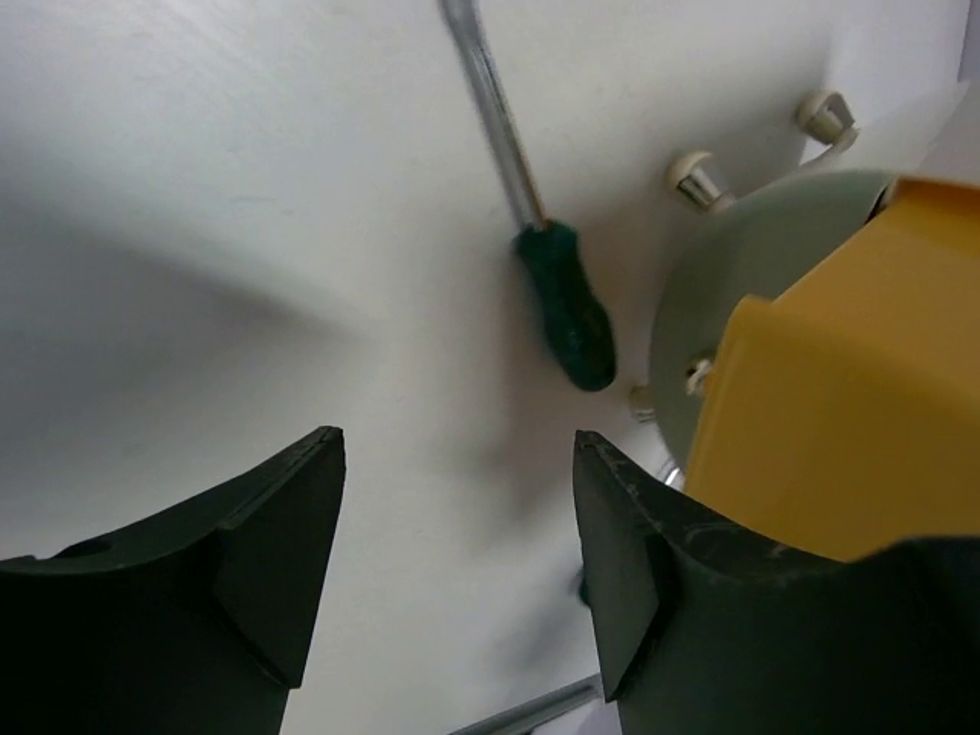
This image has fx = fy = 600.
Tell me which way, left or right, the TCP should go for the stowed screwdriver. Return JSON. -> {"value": "right"}
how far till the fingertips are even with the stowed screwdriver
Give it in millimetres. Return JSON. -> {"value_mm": 105}
